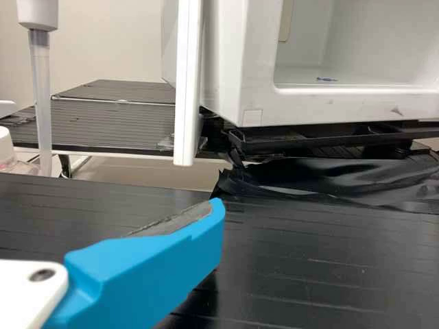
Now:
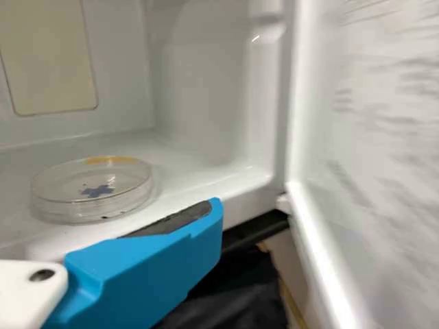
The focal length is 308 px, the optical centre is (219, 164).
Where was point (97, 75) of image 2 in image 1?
[290, 14]
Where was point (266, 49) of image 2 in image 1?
out of view
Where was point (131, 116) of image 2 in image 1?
[304, 51]
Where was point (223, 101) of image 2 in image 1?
[410, 30]
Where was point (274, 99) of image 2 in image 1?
out of view
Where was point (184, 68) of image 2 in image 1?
[370, 9]
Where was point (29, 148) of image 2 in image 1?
hidden
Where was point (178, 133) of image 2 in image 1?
[347, 65]
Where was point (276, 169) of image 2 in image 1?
out of view
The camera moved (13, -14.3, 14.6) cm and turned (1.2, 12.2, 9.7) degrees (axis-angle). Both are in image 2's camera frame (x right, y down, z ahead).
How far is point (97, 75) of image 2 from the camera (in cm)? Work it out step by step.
Same point in image 1: (290, 14)
Lens distortion: small
Without the rotation = (290, 14) rotated by (-1.2, -12.2, -9.7) degrees = (198, 20)
Shift in x = 198 − 97 = 101 px
Pixels from centre = 198 − 219 = -21 px
Depth = (focal length × move right − pixels from centre × move ahead) ÷ shift = (308 × 13 − (-21) × 14.6) ÷ 101 = (4004 − (-306.6)) ÷ 101 = 4310.6 ÷ 101 = 42.7 cm
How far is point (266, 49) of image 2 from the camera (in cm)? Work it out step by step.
Same point in image 1: out of view, so can't triangulate
Depth by eye ≈ 26.6 cm
